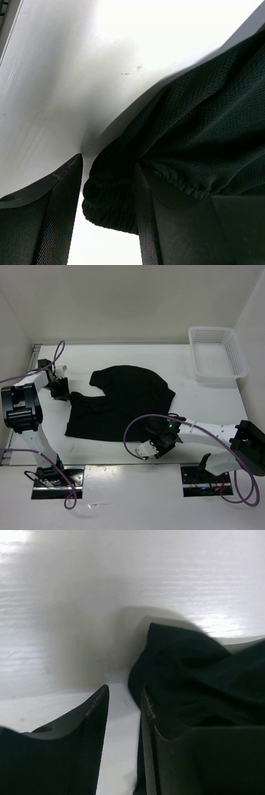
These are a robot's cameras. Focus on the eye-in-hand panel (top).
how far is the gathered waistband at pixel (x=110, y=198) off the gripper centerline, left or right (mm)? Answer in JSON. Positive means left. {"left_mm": -3}
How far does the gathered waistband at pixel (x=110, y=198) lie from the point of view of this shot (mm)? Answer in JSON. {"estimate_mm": 154}
